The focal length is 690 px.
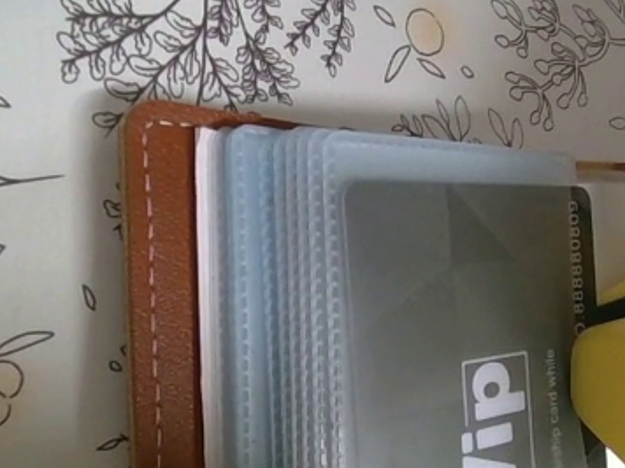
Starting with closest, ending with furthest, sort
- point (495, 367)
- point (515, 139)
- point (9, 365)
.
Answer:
point (9, 365), point (495, 367), point (515, 139)

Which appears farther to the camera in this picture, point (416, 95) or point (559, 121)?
point (559, 121)

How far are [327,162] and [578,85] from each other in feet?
0.27

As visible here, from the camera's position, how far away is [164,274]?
3.60 inches

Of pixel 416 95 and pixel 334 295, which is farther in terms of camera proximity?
pixel 416 95

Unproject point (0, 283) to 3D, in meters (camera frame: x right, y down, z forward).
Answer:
(-0.039, 0.006, 0.085)

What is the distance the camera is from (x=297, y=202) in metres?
0.10

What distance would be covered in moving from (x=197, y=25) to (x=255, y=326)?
4.6 cm

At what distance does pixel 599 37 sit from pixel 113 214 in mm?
121

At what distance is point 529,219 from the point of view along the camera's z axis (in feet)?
0.38

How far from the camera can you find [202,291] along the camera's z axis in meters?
0.09

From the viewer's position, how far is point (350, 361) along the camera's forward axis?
94 millimetres

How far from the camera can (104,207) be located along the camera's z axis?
9.4 cm

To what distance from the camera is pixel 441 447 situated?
0.328 ft

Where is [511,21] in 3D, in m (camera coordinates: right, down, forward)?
(0.041, -0.043, 0.143)

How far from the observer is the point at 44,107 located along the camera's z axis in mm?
92

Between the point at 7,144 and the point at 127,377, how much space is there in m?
0.03

